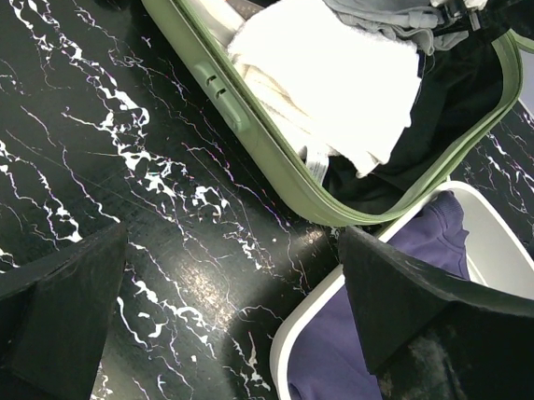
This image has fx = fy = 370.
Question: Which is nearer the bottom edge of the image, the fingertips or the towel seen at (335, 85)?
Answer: the fingertips

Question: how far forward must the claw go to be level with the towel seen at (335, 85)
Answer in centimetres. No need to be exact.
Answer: 27 centimetres

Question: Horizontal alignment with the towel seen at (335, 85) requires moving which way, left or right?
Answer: right

